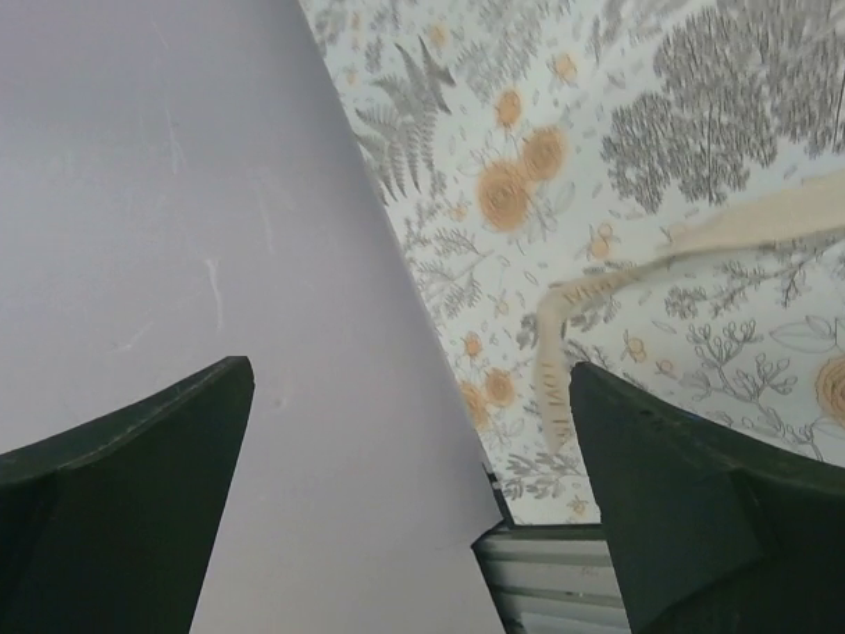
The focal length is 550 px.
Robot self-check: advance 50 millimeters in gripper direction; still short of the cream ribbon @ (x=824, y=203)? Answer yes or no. Yes
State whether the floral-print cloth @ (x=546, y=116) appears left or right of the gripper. Right
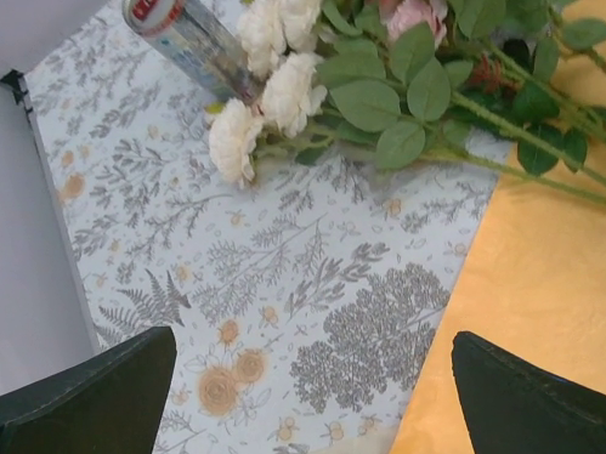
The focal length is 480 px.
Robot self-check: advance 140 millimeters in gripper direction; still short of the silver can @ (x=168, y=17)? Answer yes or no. Yes
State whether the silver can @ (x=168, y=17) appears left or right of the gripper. Left
